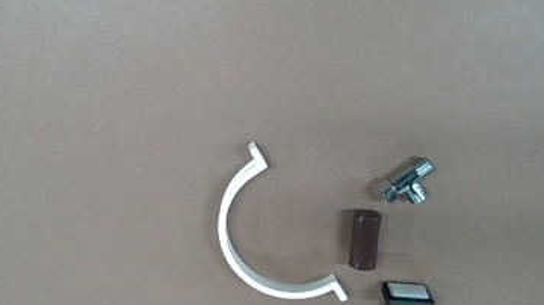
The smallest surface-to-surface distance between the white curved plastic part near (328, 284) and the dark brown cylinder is 21 mm.
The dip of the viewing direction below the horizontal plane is 78 degrees.
